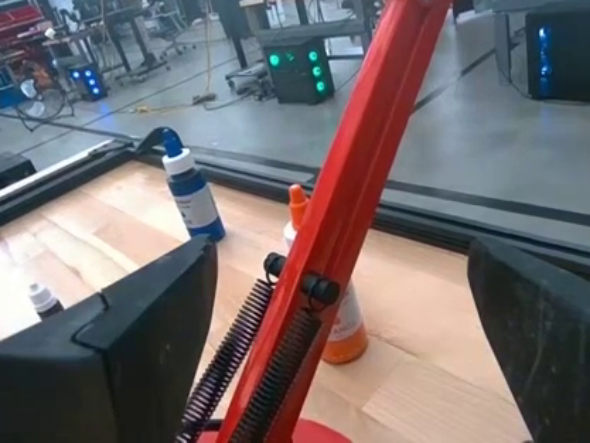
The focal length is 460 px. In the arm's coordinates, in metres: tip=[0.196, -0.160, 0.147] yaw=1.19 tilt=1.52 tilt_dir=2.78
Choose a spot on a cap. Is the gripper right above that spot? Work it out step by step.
Cap: pixel (43, 299)
Where the gripper would land: below the image
Error right in the image ≈ -0.272 m
Error up in the image ≈ 0.219 m
Image right, in the arm's axes = (cos(yaw), sin(yaw)) = (cos(1.19), sin(1.19)) = (0.372, 0.928)
Image up, in the arm's axes = (-sin(yaw), cos(yaw)) = (-0.928, 0.372)
Move = error right × image right + error up × image up = -0.272 × (0.372, 0.928) + 0.219 × (-0.928, 0.372) = (-0.304, -0.171) m
New position = tip + move = (0.196, -0.160) + (-0.304, -0.171) = (-0.108, -0.331) m
Length of the move = √((-0.304)² + (-0.171)²) = 0.349 m
Lined up (within 0.02 m)? 0.349 ≥ 0.02, so no
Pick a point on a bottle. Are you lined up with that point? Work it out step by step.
Bottle: pixel (187, 183)
Where the gripper would land: below the image
Error right in the image ≈ -0.146 m
Error up in the image ≈ 0.300 m
Image right, in the arm's axes = (cos(yaw), sin(yaw)) = (cos(1.19), sin(1.19)) = (0.372, 0.928)
Image up, in the arm's axes = (-sin(yaw), cos(yaw)) = (-0.928, 0.372)
Move = error right × image right + error up × image up = -0.146 × (0.372, 0.928) + 0.300 × (-0.928, 0.372) = (-0.333, -0.024) m
New position = tip + move = (0.196, -0.160) + (-0.333, -0.024) = (-0.137, -0.184) m
Length of the move = √((-0.333)² + (-0.024)²) = 0.334 m
Lined up (within 0.02 m)? 0.334 ≥ 0.02, so no
